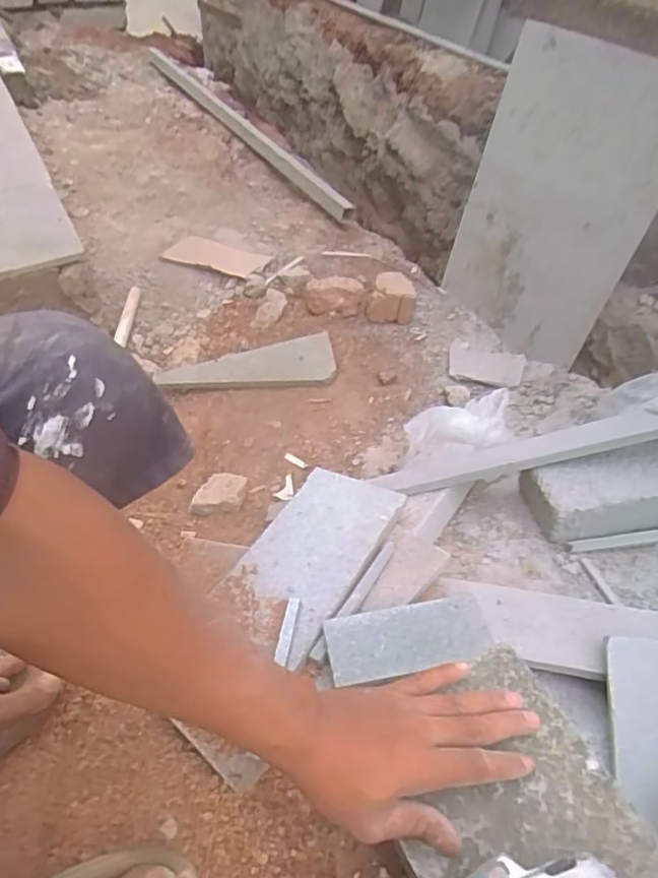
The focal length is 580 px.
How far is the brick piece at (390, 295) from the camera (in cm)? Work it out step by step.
Endpoints: (390, 271), (390, 323)
Physical size ≈ 9.7 cm
Size in the image = 323 − 271 = 52 px
Depth = focal length × physical size / size in the image = 580 × 9.7 / 52 = 108.2 cm
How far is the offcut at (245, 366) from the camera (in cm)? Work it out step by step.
Endpoints: (155, 384), (331, 343)
Physical size ≈ 30.3 cm
Size in the image = √((331 − 155)² + (384 − 343)²) = 181 px
Depth = focal length × physical size / size in the image = 580 × 30.3 / 181 = 97.1 cm
